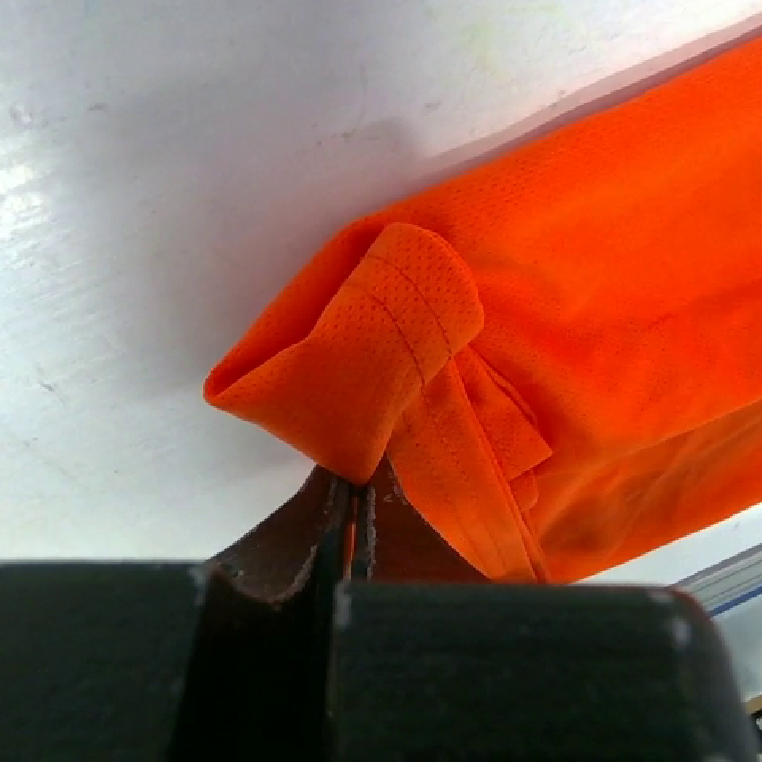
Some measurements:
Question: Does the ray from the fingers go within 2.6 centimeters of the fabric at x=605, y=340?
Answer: No

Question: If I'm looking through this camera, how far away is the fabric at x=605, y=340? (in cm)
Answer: The camera is 16.4 centimeters from the fabric at x=605, y=340.

